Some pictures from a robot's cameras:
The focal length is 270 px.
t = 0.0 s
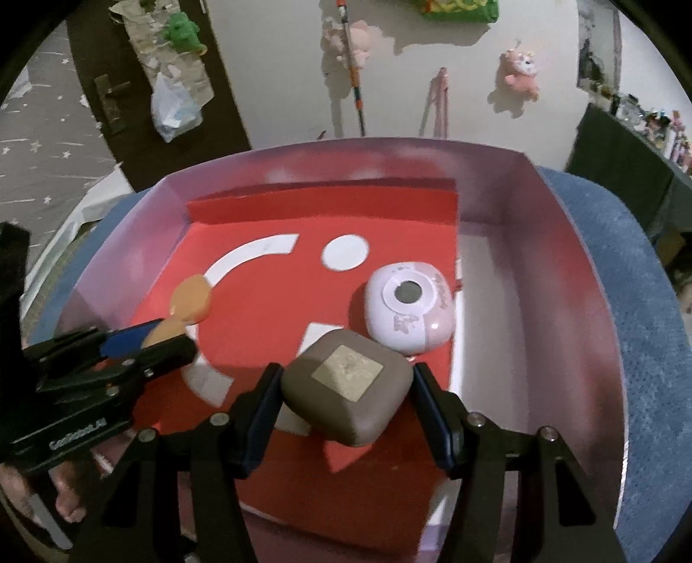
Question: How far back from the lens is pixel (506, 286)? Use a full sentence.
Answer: In this image, the depth of pixel (506, 286) is roughly 15.6 cm.

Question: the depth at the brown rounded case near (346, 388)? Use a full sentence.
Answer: Along the camera's viewing axis, the brown rounded case near (346, 388) is 10.0 cm out.

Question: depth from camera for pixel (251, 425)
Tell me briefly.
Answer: Pixel (251, 425) sits 7.5 cm from the camera.

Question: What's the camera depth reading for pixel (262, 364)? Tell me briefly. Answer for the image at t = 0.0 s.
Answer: Pixel (262, 364) lies at roughly 15.1 cm from the camera.

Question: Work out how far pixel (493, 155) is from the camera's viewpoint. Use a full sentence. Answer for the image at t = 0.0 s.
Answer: The estimated depth of pixel (493, 155) from the camera is 14.4 cm.

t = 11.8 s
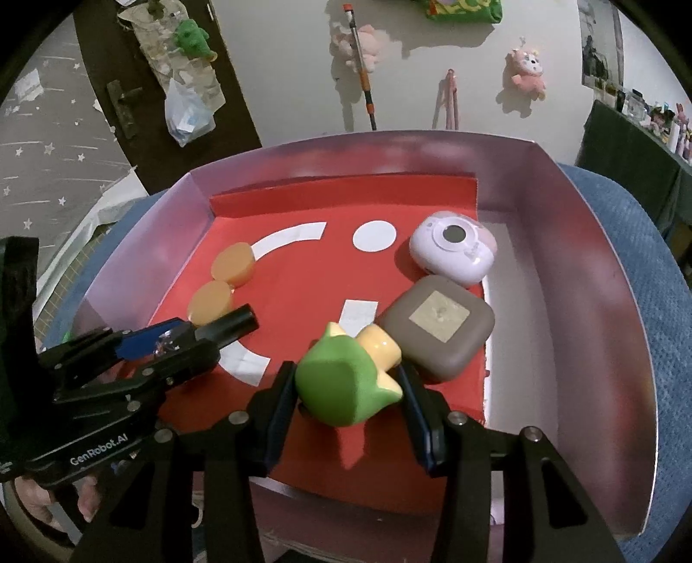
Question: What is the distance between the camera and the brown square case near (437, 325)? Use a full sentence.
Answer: Seen from the camera, the brown square case near (437, 325) lies at a depth of 12.2 cm.

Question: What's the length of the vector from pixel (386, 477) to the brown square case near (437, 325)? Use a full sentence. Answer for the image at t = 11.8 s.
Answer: Between pixel (386, 477) and the brown square case near (437, 325), the distance is 7.6 cm.

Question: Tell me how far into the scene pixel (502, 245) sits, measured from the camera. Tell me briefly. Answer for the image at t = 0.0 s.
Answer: The camera is separated from pixel (502, 245) by 17.5 cm.

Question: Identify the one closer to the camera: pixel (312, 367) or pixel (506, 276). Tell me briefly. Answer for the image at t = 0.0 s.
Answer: Depth-wise, of pixel (312, 367) and pixel (506, 276), the nearer is pixel (312, 367).

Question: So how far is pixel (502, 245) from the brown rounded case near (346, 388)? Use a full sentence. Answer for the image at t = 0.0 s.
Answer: The distance of pixel (502, 245) from the brown rounded case near (346, 388) is about 16.0 cm.

